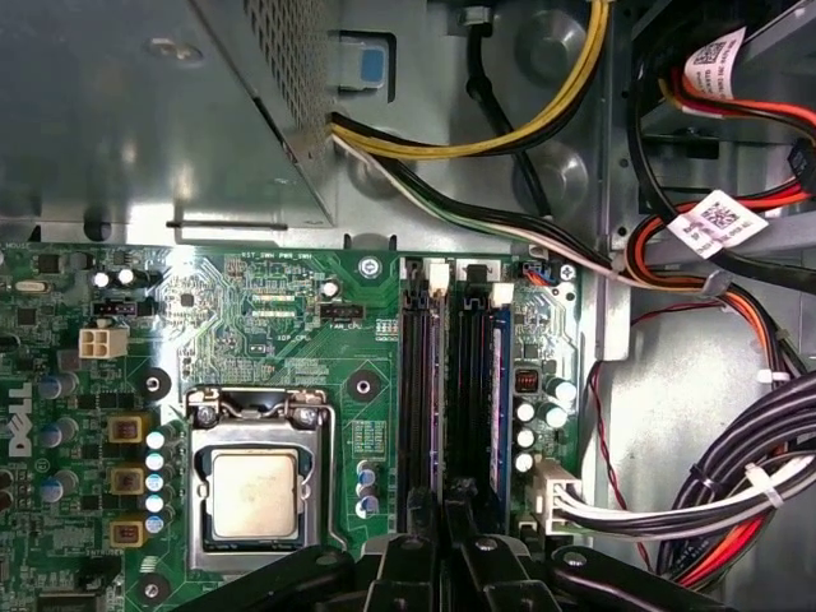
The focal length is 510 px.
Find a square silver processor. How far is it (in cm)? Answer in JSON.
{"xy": [253, 481], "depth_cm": 17.7}
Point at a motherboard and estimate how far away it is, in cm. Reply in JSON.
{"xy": [222, 408], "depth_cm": 17.9}
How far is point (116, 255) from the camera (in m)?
0.178
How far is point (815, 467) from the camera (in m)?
0.134
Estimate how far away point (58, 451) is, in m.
0.179
